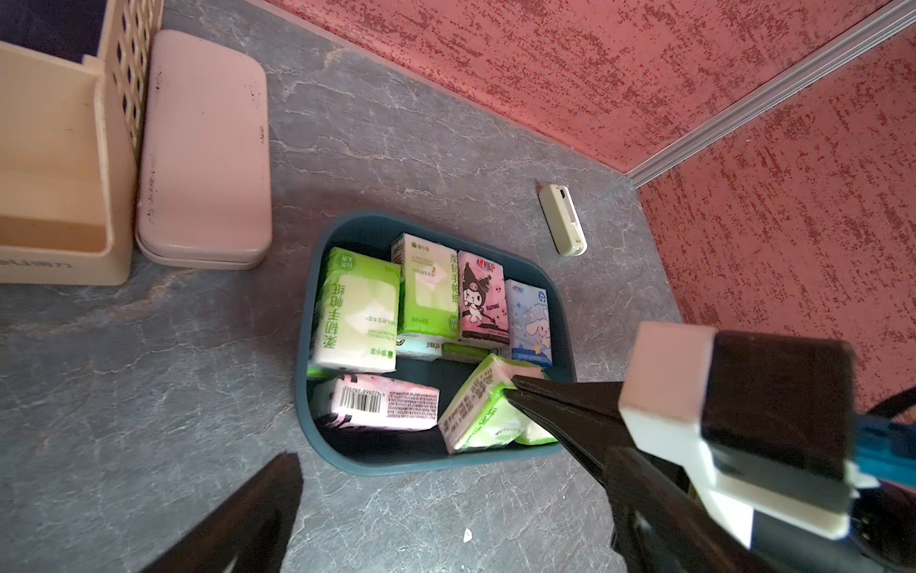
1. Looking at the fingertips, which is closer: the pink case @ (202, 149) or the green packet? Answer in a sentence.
The green packet is the closer one.
